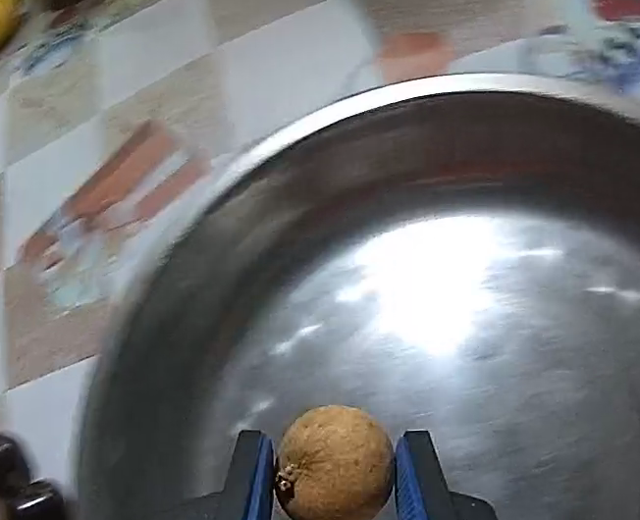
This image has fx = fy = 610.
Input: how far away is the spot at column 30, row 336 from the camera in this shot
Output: Roughly 24.1 cm.
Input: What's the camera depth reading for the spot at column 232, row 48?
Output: Roughly 26.0 cm.
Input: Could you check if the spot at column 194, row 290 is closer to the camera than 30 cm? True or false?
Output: True.
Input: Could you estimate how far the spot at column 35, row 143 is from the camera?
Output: Roughly 28.7 cm.
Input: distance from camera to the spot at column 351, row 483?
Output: Roughly 11.4 cm.
